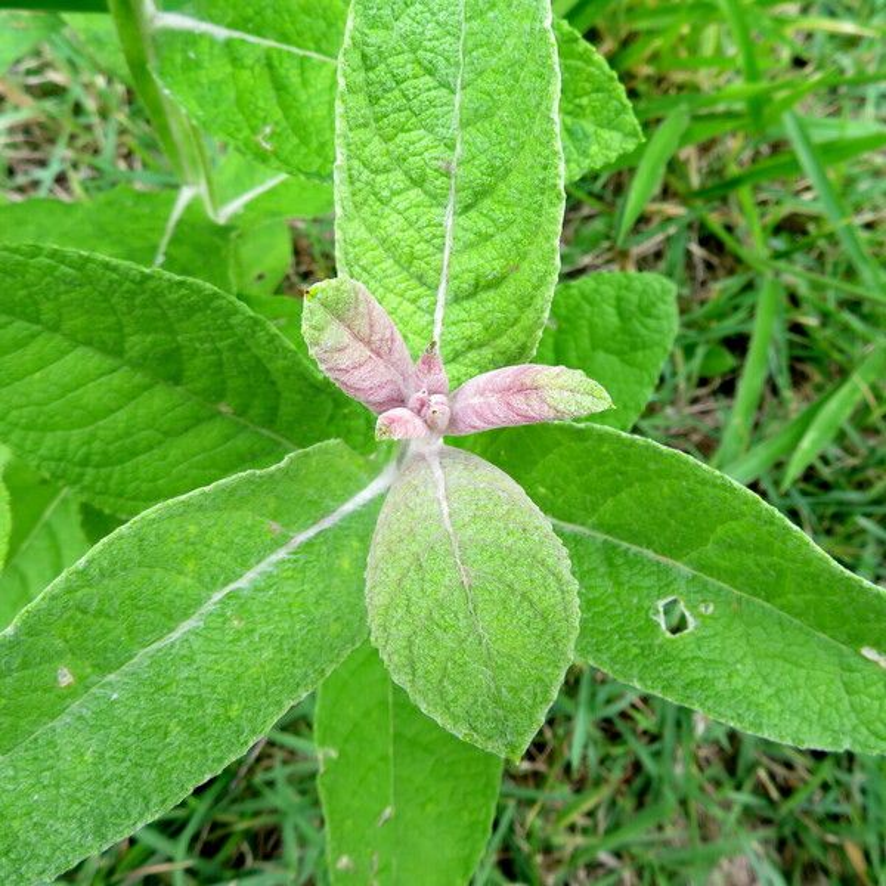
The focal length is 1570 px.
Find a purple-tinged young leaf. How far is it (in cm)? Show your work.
Pixel: (523, 397)
Edge pixels: (451, 406), (603, 389)
Apparent span = sqrt((603 - 451)**2 + (406 - 389)**2) = 153 px
Actual span ~ 2.6 cm
Depth = focal length * actual span / apparent span = 1570 * 2.6 / 153 = 26.7 cm
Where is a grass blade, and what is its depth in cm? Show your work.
Pixel: (830, 200)
Edge pixels: (786, 111), (874, 285)
Apparent span = sqrt((874 - 786)**2 + (285 - 111)**2) = 195 px
Actual span ~ 6.2 cm
Depth = focal length * actual span / apparent span = 1570 * 6.2 / 195 = 49.9 cm
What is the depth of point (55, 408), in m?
0.30
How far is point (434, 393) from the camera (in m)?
0.28
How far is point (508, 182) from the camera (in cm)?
28.4
